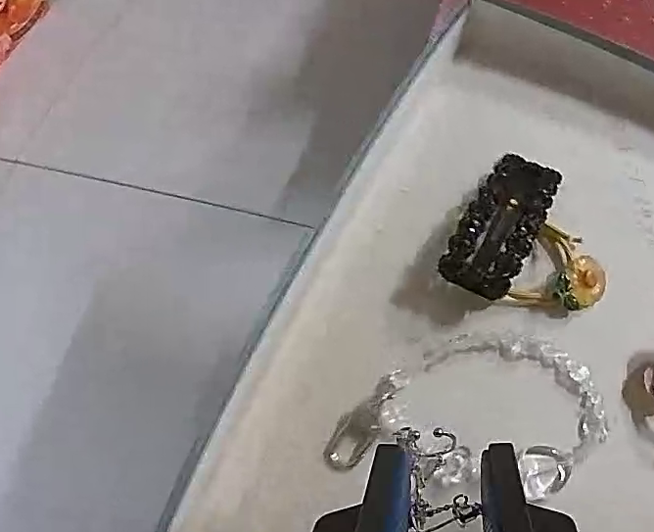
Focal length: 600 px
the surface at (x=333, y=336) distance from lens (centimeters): 22.1
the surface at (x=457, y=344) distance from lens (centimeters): 21.6
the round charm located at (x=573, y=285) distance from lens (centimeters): 21.6
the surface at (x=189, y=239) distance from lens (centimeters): 90.7
